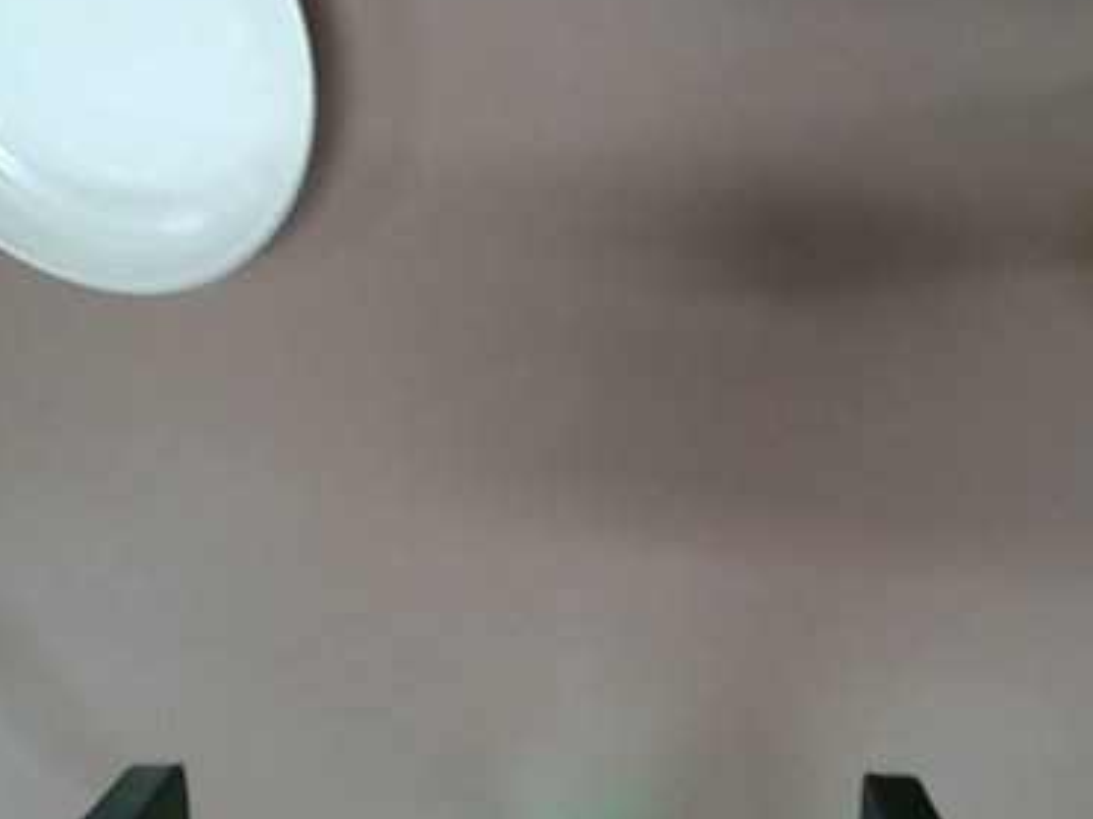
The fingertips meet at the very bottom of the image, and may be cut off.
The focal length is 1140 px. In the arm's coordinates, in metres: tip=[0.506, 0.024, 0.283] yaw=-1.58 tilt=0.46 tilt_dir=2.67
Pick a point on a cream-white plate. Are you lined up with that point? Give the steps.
Cream-white plate: at (63, 16)
Spot straight below the gripper: (741, 153)
Offset right in the picture ≈ -0.259 m
Offset up in the picture ≈ 0.041 m
Picture right, in the arm's axes = (cos(yaw), sin(yaw)) = (cos(-1.58), sin(-1.58)) = (-0.009, -1.000)
Picture up, in the arm's axes = (-sin(yaw), cos(yaw)) = (1.000, -0.009)
Move = offset right × picture right + offset up × picture up = -0.259 × (-0.009, -1.000) + 0.041 × (1.000, -0.009) = (0.043, 0.259) m
Goal = tip + move = (0.506, 0.024) + (0.043, 0.259) = (0.549, 0.283) m
Distance to move = √(0.043² + 0.259²) = 0.263 m
Lined up (within 0.02 m)? 0.263 ≥ 0.02, so no
